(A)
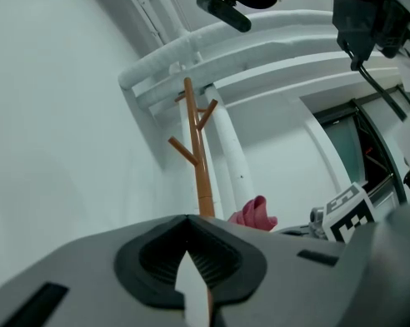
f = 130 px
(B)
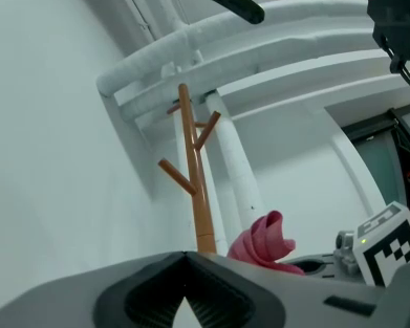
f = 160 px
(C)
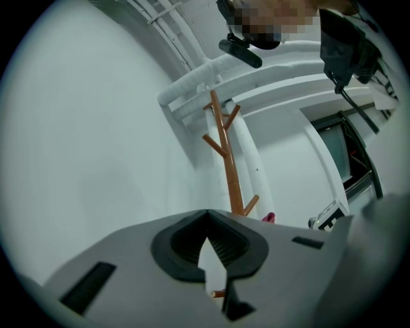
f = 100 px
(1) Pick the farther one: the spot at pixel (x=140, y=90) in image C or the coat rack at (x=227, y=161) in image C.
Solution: spot at pixel (x=140, y=90) in image C
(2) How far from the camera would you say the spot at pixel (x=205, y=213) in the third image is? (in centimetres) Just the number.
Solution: 9.7
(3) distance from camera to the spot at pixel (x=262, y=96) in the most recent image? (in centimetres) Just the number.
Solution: 69.8
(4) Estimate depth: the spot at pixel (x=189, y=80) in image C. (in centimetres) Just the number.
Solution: 54.0
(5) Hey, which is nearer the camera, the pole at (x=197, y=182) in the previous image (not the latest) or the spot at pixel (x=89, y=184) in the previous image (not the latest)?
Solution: pole at (x=197, y=182) in the previous image (not the latest)
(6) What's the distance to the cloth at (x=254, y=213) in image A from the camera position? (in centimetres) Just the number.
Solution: 17.0
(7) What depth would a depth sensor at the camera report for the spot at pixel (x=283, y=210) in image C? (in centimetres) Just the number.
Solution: 49.1
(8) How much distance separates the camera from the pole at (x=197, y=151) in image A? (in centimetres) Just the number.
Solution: 31.2
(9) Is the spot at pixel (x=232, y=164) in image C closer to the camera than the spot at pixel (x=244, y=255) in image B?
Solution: no
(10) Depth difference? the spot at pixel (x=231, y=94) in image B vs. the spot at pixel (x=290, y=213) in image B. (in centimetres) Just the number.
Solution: 25.6
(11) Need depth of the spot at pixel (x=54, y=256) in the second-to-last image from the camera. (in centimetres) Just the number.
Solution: 25.0
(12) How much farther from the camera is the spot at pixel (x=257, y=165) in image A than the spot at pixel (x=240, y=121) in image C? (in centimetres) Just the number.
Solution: 11.0
